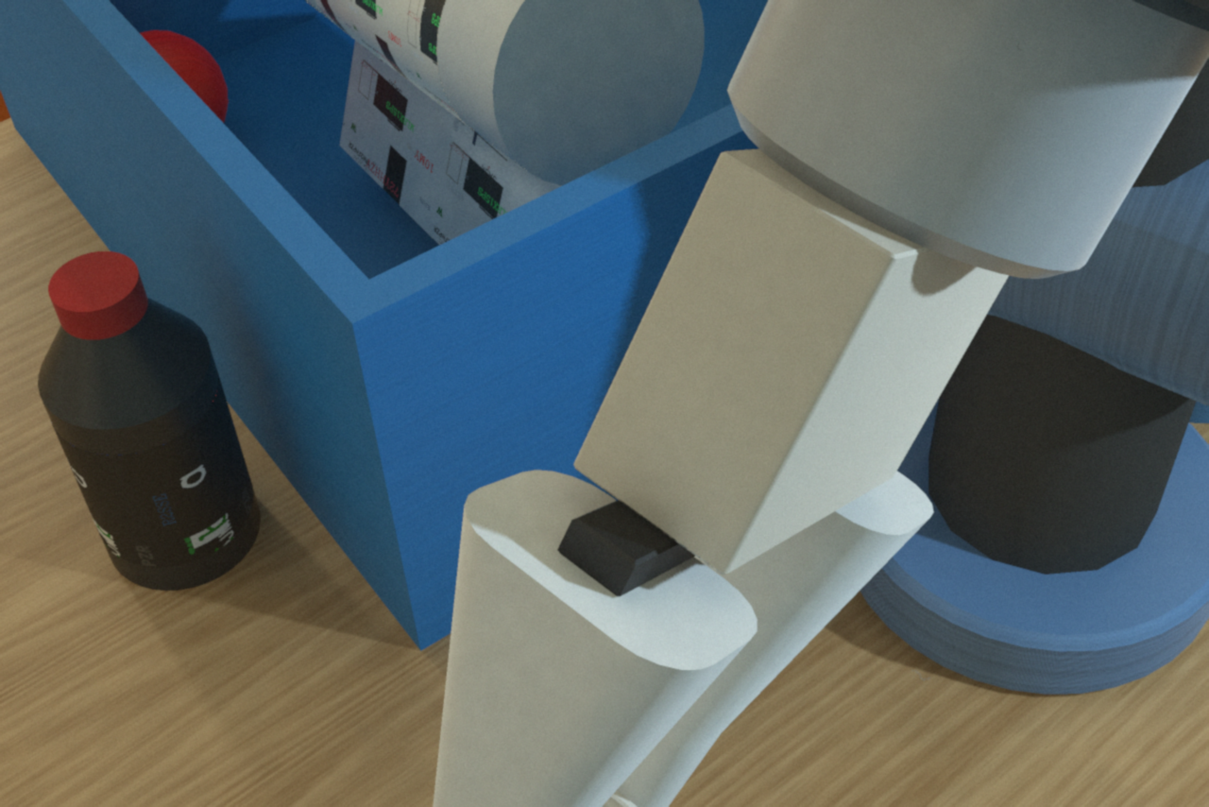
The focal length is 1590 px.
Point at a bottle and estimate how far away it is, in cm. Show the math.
Position in the image: (145, 428)
Opposite edges: (64, 452), (221, 386)
Size in pixels = √((221 - 64)² + (452 - 386)²) = 170 px
Physical size ≈ 5.9 cm
Distance = focal length · physical size / size in pixels = 1590 · 5.9 / 170 = 55.2 cm
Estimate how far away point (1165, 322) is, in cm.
43.7
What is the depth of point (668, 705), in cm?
20.5
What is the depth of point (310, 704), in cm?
57.5
